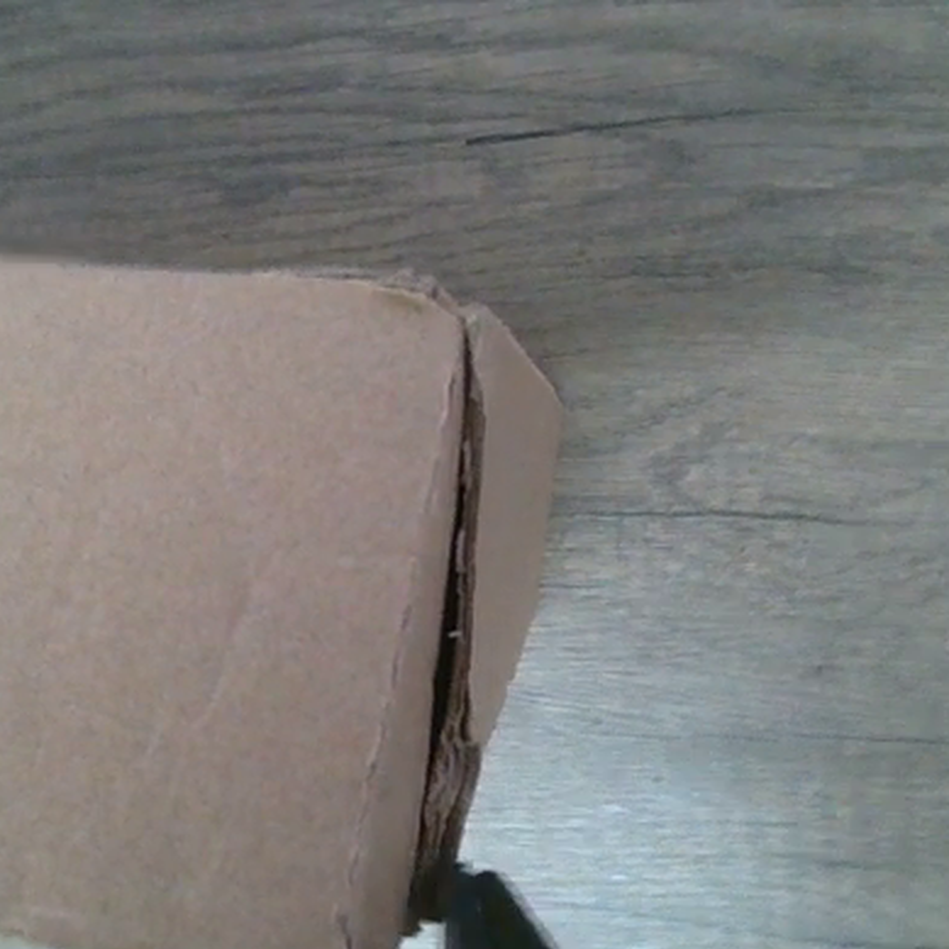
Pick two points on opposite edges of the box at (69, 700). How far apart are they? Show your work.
Real size ≈ 5.9 cm
Endpoints: (57, 945), (91, 266)
Apparent size = √((91 − 57)² + (945 − 266)²) = 680 px
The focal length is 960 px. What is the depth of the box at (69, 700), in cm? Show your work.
Distance from the camera = focal length × real size ÷ apparent size = 960 × 5.9 ÷ 680 = 8.3 cm
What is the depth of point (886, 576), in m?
0.248
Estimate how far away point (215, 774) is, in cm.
7.4
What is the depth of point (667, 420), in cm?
25.6
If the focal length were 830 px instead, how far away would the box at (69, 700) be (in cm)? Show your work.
Distance from the camera = focal length × real size ÷ apparent size = 830 × 5.9 ÷ 680 = 7.2 cm
